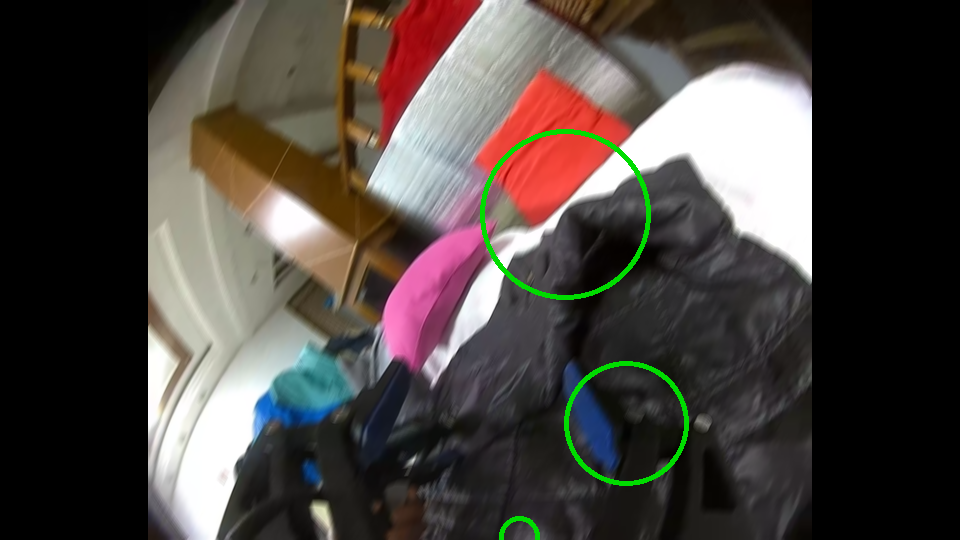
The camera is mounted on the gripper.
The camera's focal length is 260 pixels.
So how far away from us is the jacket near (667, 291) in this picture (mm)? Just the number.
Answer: 157
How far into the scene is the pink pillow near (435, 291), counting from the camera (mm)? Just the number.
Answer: 531
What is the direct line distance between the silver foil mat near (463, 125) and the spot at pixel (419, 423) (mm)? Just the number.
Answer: 880
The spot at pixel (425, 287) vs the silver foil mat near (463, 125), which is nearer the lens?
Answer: spot at pixel (425, 287)
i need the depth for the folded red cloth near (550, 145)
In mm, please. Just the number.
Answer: 607
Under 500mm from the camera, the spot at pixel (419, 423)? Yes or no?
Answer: yes
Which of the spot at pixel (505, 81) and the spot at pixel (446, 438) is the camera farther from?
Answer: spot at pixel (505, 81)
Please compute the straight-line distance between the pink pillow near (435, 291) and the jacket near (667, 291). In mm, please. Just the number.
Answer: 445
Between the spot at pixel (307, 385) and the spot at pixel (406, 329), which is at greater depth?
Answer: spot at pixel (307, 385)
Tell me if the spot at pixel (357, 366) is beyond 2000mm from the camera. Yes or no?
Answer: no
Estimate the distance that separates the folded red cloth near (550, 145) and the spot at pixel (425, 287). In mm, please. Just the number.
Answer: 503
